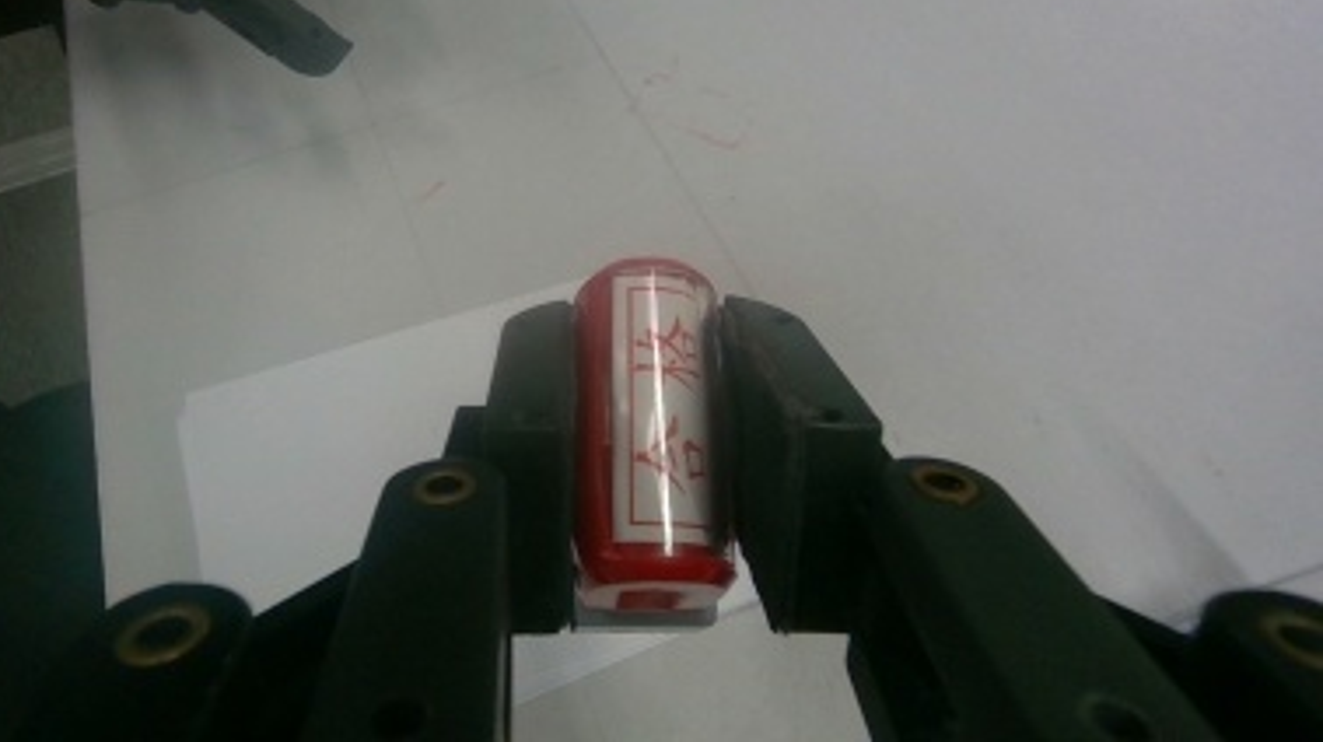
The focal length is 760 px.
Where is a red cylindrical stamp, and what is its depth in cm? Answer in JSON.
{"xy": [649, 523], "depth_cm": 8.7}
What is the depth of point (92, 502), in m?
0.32
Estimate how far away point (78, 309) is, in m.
1.02
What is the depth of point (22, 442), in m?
0.33
